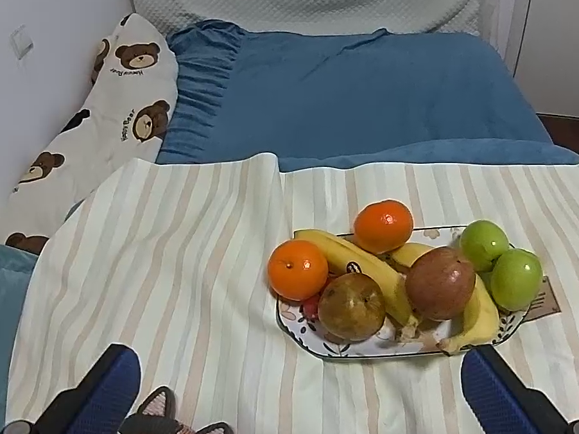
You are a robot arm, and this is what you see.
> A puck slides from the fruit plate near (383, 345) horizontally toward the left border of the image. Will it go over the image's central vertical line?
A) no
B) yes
B
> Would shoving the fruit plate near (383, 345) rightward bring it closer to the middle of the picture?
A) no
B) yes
A
